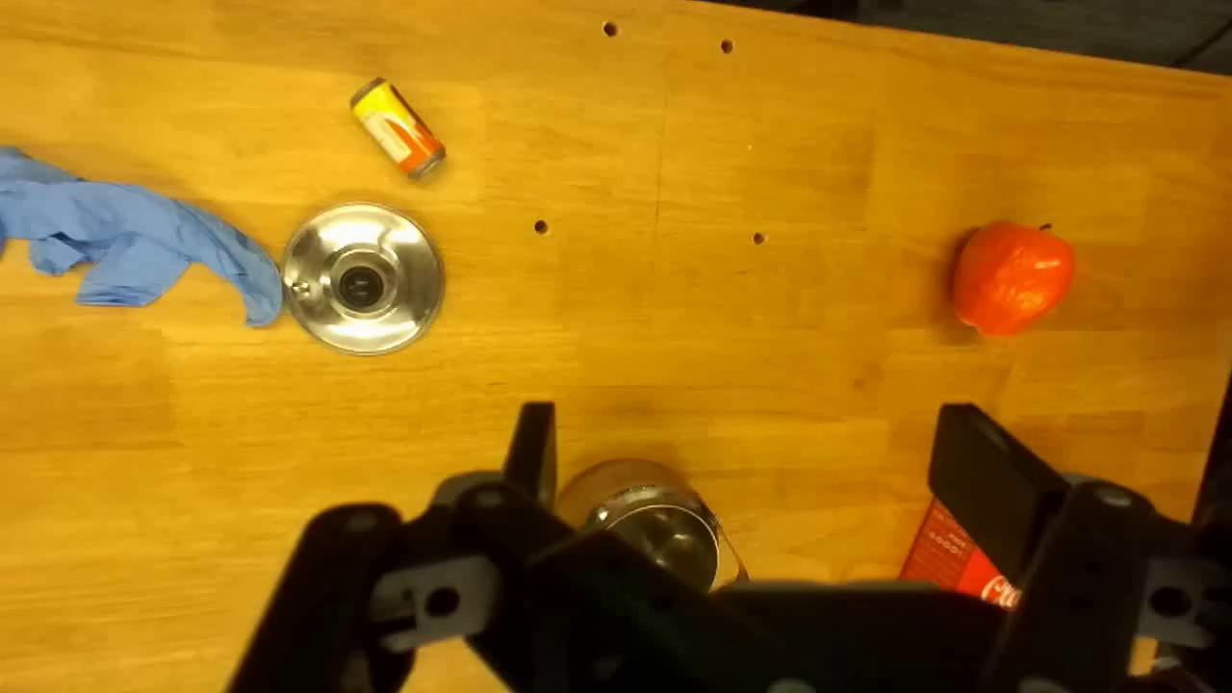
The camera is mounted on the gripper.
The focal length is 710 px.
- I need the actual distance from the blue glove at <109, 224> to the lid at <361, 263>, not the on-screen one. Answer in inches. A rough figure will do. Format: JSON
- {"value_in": 5}
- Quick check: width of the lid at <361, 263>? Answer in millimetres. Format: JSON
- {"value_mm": 93}
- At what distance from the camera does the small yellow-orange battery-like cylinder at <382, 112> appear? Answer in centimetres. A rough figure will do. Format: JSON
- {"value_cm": 40}
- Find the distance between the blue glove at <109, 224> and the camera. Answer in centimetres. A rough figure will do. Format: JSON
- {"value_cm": 39}
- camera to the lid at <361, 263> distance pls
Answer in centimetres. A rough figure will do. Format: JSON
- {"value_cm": 42}
